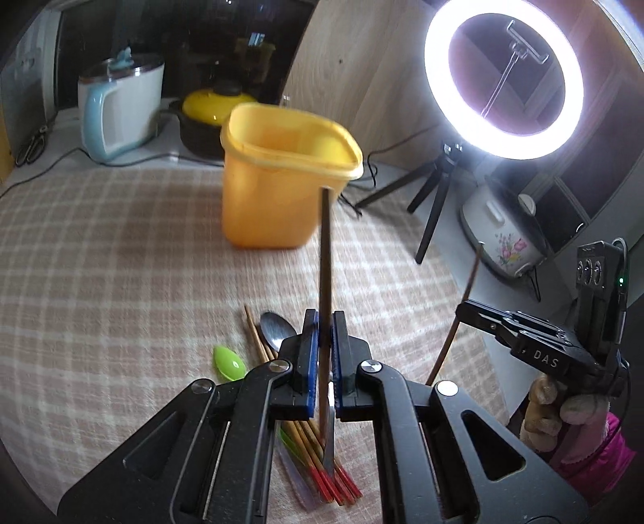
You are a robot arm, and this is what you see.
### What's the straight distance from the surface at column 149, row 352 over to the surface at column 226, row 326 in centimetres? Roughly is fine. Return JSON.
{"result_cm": 9}

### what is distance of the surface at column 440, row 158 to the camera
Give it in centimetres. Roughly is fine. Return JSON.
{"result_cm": 33}

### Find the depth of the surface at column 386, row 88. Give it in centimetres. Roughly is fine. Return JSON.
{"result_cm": 45}

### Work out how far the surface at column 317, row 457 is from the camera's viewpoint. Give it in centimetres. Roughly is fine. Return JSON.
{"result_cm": 18}

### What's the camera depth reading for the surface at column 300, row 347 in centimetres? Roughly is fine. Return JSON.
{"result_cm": 9}

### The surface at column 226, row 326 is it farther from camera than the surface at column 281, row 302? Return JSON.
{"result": false}

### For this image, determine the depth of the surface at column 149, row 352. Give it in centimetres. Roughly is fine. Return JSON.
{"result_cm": 18}

